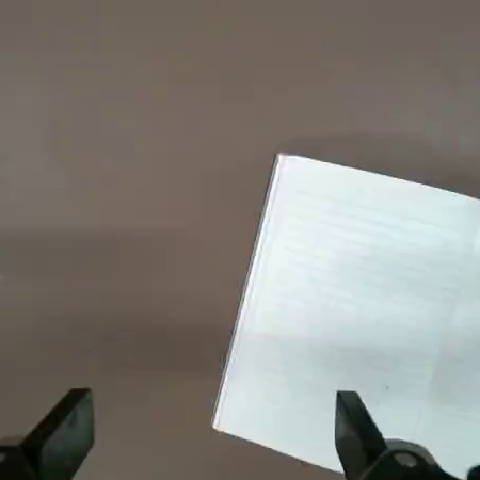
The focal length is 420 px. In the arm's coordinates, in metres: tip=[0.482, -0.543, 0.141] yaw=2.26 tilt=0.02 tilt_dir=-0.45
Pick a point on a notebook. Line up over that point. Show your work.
Notebook: pixel (425, 299)
Going straight down, the gripper lands at: (234, 304)
Gap right in the image ≈ 0.132 m
Gap up in the image ≈ 0.006 m
Image right, in the arm's axes = (cos(yaw), sin(yaw)) = (cos(2.26), sin(2.26)) = (-0.636, 0.772)
Image up, in the arm's axes = (-sin(yaw), cos(yaw)) = (-0.772, -0.636)
Move = gap right * image right + gap up * image up = 0.132 * (-0.636, 0.772) + 0.006 * (-0.772, -0.636) = (-0.089, 0.098) m
Goal = tip + move = (0.482, -0.543) + (-0.089, 0.098) = (0.393, -0.445) m
Distance to move = sqrt((-0.089)^2 + 0.098^2) = 0.132 m
Lined up before the move (within 0.02 m)? 0.132 >= 0.02, so no
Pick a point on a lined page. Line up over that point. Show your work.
Lined page: pixel (361, 256)
Going straight down, the gripper lands at: (234, 304)
Gap right in the image ≈ 0.088 m
Gap up in the image ≈ 0.035 m
Image right, in the arm's axes = (cos(yaw), sin(yaw)) = (cos(2.26), sin(2.26)) = (-0.636, 0.772)
Image up, in the arm's axes = (-sin(yaw), cos(yaw)) = (-0.772, -0.636)
Move = gap right * image right + gap up * image up = 0.088 * (-0.636, 0.772) + 0.035 * (-0.772, -0.636) = (-0.083, 0.046) m
Goal = tip + move = (0.482, -0.543) + (-0.083, 0.046) = (0.399, -0.497) m
Distance to move = sqrt((-0.083)^2 + 0.046^2) = 0.095 m
Lined up before the move (within 0.02 m)? 0.095 >= 0.02, so no
